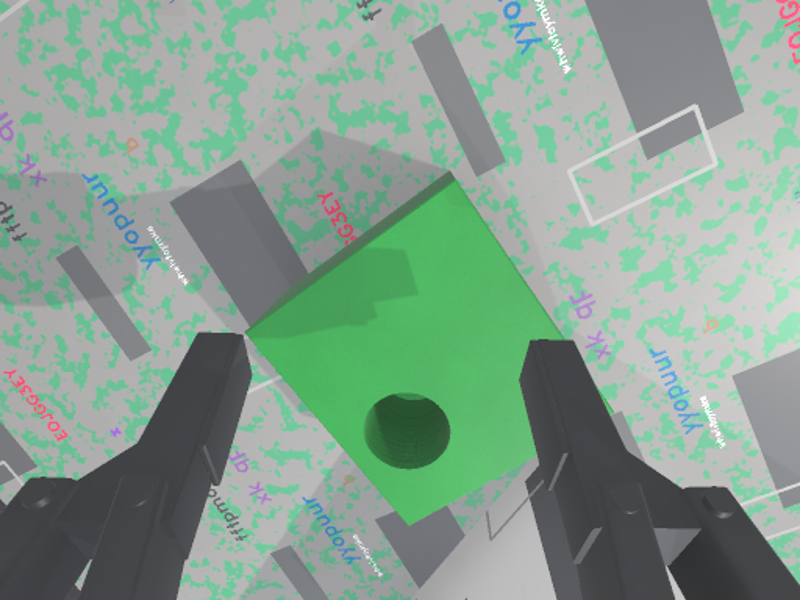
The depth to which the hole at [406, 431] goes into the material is 5 centimetres.
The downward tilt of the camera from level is 72°.
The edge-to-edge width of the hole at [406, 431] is 3 centimetres.
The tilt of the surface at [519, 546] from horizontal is 90°.
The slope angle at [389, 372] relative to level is 0°.
